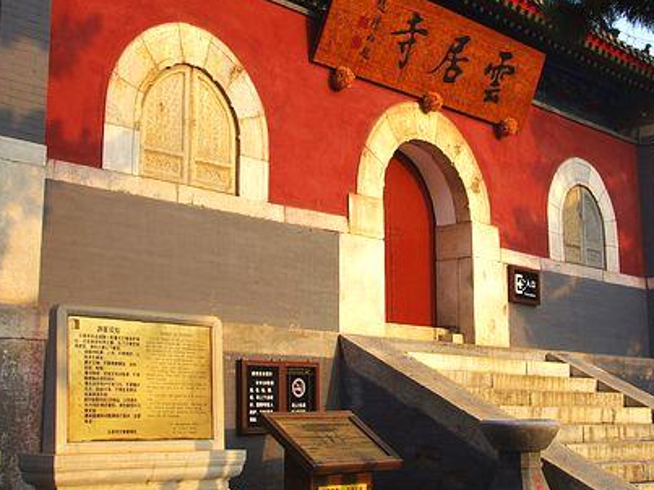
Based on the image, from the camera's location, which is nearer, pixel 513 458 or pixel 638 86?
pixel 513 458

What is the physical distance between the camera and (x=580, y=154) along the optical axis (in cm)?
1422

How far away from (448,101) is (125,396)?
6341 millimetres

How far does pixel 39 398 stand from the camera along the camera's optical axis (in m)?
8.19

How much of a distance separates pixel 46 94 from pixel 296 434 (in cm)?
324

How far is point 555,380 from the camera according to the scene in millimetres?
11587

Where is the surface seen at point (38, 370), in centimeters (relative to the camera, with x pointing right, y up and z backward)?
(-207, -90, -822)

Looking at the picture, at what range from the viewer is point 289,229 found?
10472 mm

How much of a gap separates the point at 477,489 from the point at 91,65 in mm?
4626

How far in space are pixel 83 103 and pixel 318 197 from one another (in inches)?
106

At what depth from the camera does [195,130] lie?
392 inches

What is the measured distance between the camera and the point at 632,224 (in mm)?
14894

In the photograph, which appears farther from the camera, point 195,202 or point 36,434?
point 195,202

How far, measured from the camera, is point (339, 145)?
11.2 metres

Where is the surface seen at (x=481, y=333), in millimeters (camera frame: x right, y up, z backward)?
(1734, -986, -12301)

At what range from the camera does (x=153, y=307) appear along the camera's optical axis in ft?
30.4

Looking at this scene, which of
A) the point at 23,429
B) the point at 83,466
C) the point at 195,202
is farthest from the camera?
the point at 195,202

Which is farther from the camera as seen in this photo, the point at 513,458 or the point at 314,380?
the point at 314,380

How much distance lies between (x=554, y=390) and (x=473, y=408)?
269 cm

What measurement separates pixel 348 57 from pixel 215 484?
517cm

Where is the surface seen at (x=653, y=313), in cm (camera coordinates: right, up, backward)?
(445, -94, -1479)

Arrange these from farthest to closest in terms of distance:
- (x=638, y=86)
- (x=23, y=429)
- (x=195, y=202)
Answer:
(x=638, y=86)
(x=195, y=202)
(x=23, y=429)

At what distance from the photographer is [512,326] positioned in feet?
42.0
